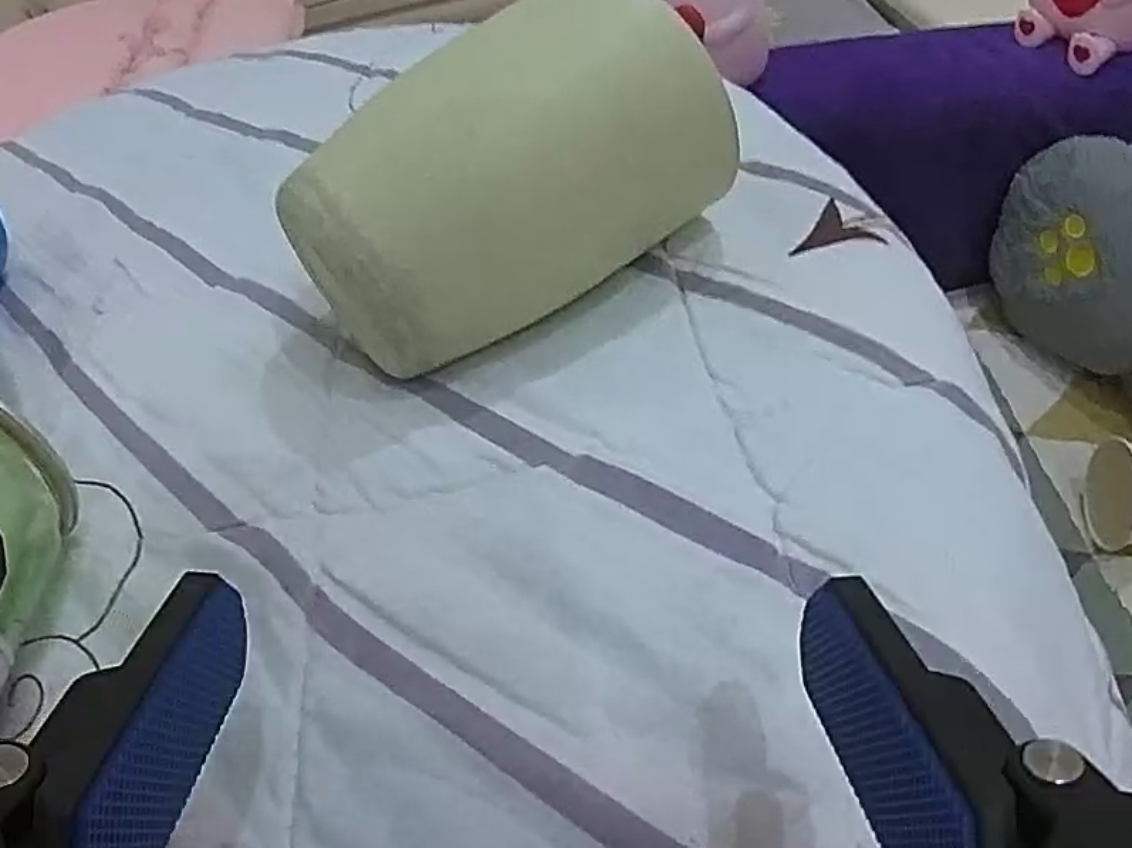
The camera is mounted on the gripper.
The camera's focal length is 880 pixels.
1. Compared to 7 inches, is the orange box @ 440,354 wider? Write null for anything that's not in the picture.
null
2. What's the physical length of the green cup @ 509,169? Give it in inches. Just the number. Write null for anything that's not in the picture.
4.4
